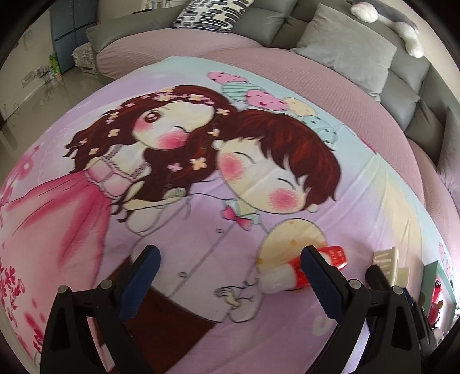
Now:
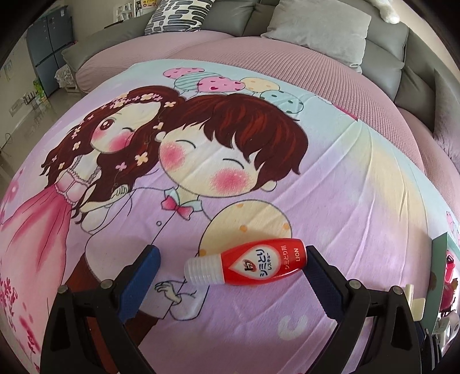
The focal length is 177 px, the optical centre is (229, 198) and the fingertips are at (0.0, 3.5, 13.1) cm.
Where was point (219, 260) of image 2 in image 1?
[287, 270]
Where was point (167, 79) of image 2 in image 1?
[213, 82]
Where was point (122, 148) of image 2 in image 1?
[174, 147]
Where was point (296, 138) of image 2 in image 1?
[333, 168]
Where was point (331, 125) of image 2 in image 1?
[357, 157]
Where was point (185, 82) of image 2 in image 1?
[233, 91]
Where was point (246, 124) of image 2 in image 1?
[295, 148]
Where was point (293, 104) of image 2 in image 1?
[329, 133]
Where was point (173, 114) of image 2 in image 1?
[228, 124]
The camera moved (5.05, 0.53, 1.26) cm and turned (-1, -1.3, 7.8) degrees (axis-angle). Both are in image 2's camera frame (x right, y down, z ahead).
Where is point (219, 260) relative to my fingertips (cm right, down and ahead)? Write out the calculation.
Same point in image 1: (287, 270)
Lens distortion: too large to triangulate
Depth by eye ≈ 9.9 cm
Right of the camera = (x - centre x) × depth / focal length = (219 - 229) × 9.9 / 177 = -0.6 cm
Down from the camera = (y - centre y) × depth / focal length = (260 - 198) × 9.9 / 177 = 3.5 cm
Offset = (right, down, depth) - fingertips = (-0.6, 3.5, 9.9) - (0.0, 3.5, 13.1) = (-0.6, 0.0, -3.2) cm
If I closed now, would that point be between the fingertips? maybe
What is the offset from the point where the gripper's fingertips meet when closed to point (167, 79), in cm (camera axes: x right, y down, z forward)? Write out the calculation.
Same point in image 1: (213, 82)
Lens distortion: too large to triangulate
Depth by eye ≈ 20.8 cm
Right of the camera ≈ -9.2 cm
Down from the camera ≈ -17.7 cm
Offset = (right, down, depth) - fingertips = (-9.2, -17.7, 20.8) - (0.0, 3.5, 13.1) = (-9.2, -21.2, 7.7) cm
If I closed now, would that point be between the fingertips? no
